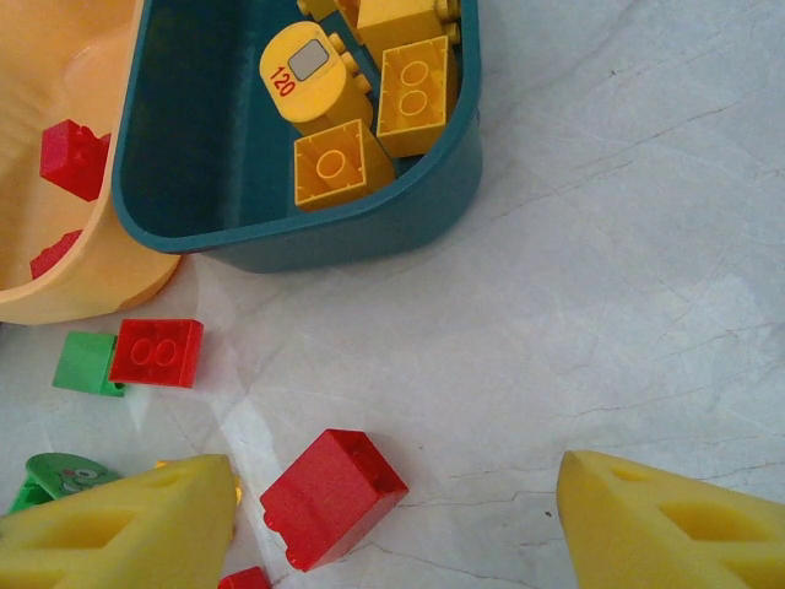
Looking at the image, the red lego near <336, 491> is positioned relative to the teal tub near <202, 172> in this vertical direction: down.
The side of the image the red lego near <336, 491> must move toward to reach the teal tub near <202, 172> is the left.
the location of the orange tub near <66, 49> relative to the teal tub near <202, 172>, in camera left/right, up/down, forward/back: 14.0 cm left, 11.7 cm up and 10.0 cm forward
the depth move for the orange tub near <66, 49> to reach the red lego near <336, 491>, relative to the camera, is closer
